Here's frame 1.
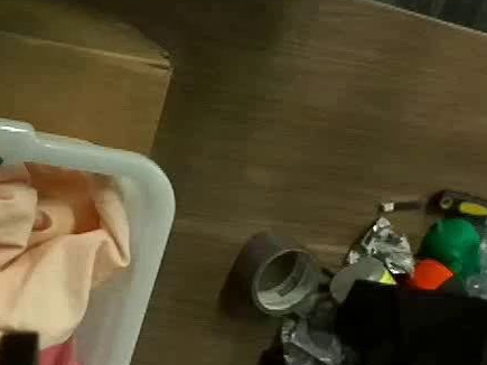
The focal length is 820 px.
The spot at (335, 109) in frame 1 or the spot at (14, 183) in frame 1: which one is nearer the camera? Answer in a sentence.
Of the spot at (335, 109) in frame 1 and the spot at (14, 183) in frame 1, the shallower in depth is the spot at (14, 183) in frame 1.
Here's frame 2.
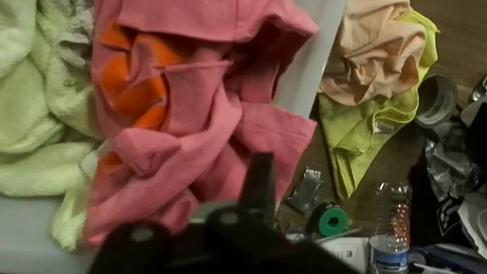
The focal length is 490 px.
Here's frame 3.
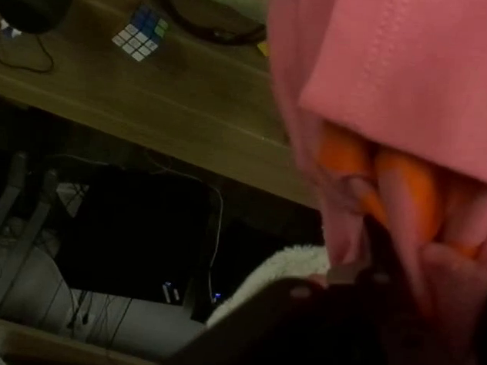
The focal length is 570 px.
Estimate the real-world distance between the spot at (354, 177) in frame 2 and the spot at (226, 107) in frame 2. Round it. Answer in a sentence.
The distance from the spot at (354, 177) in frame 2 to the spot at (226, 107) in frame 2 is 0.49 m.
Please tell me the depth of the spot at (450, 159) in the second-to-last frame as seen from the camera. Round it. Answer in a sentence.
The camera sees the spot at (450, 159) in the second-to-last frame at a depth of 0.77 m.
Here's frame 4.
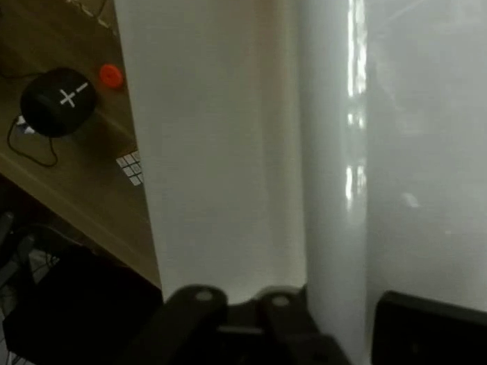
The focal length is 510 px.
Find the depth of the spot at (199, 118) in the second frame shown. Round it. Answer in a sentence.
Looking through the camera, the spot at (199, 118) in the second frame shown is about 0.32 m away.
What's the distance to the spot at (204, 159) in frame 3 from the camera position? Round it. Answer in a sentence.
The picture puts the spot at (204, 159) in frame 3 at a depth of 1.23 m.
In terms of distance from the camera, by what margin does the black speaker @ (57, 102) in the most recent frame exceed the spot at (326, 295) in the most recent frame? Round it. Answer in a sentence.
The depth of the black speaker @ (57, 102) in the most recent frame minus the depth of the spot at (326, 295) in the most recent frame comes out to 0.65 m.
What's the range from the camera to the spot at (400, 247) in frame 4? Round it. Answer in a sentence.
The spot at (400, 247) in frame 4 appears at a camera distance of 0.14 m.
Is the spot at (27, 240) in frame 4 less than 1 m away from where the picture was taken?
no
